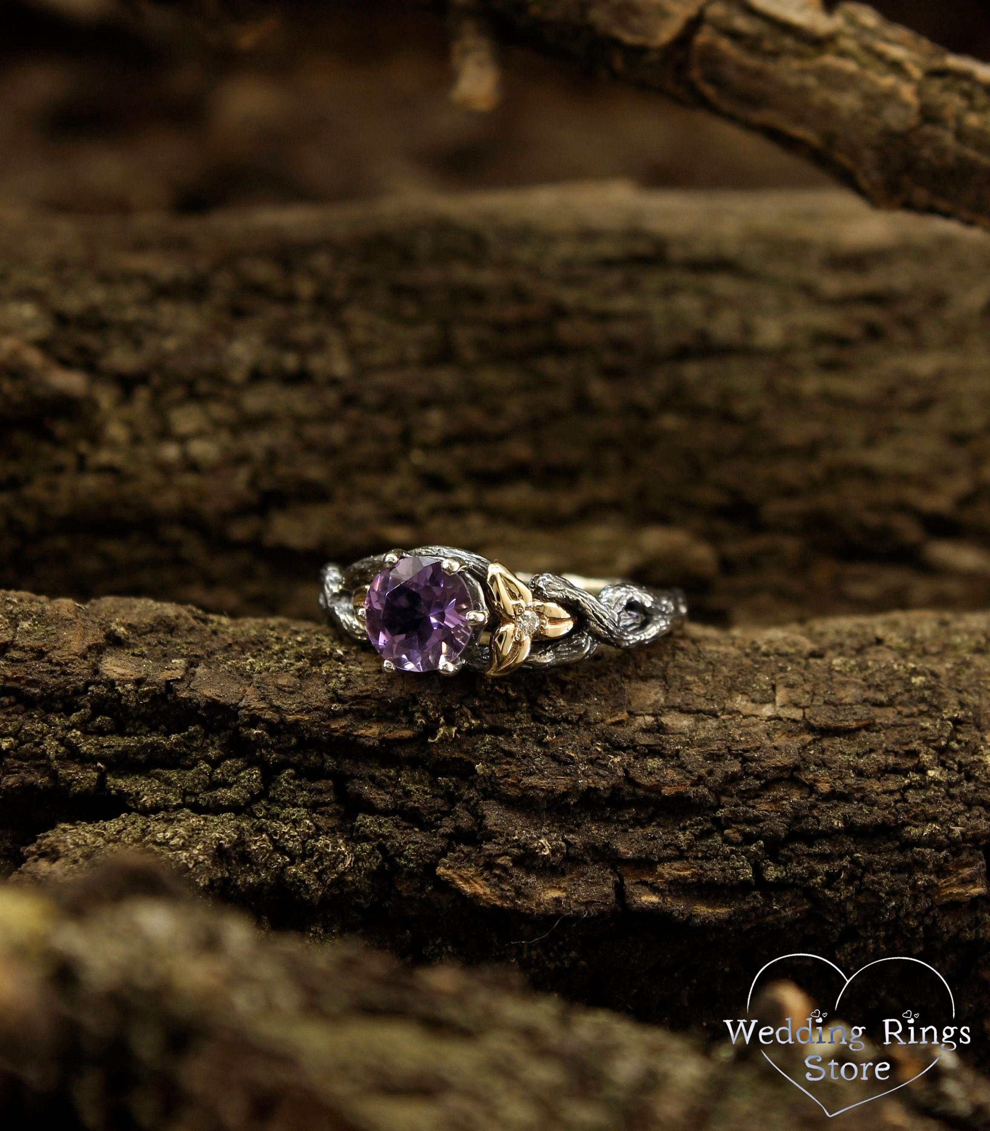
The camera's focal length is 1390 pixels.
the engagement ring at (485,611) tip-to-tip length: 21 mm
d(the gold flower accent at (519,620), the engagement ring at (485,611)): 2 mm
